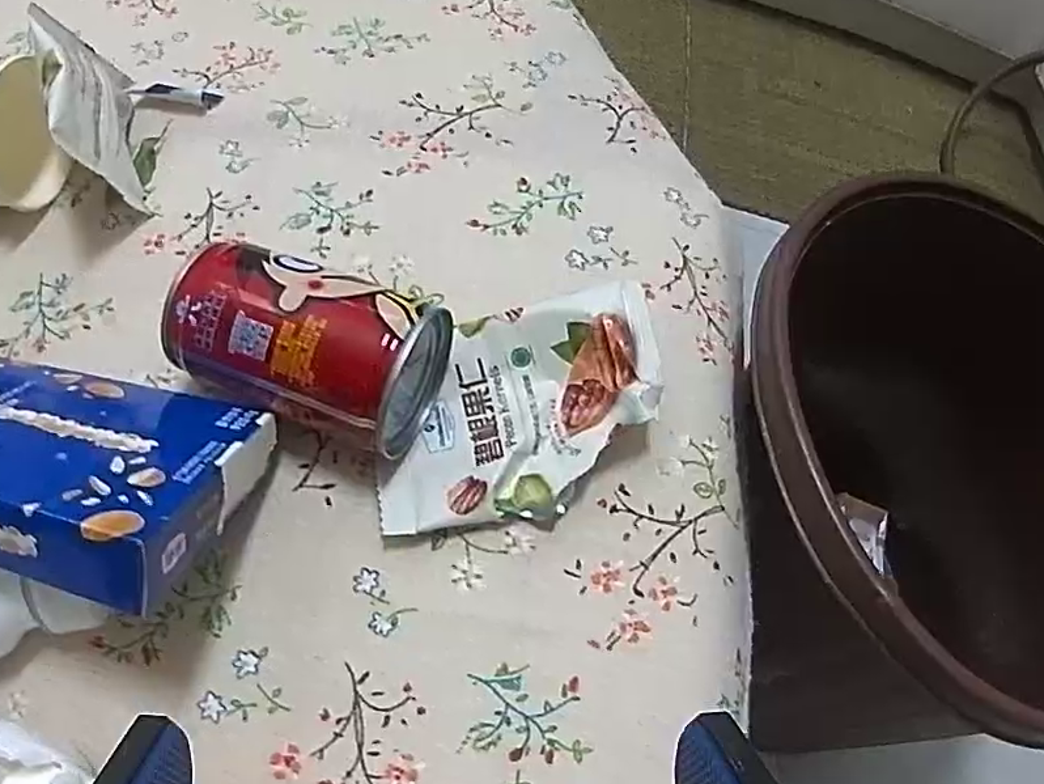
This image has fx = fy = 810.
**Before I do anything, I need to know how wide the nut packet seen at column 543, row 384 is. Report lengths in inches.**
3.3 inches.

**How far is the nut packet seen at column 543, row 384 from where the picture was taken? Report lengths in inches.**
10.4 inches.

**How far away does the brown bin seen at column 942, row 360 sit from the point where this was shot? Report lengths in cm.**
37.9 centimeters.

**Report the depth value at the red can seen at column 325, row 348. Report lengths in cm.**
22.7 centimeters.

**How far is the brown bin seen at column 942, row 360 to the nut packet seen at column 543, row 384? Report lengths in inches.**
10.8 inches.

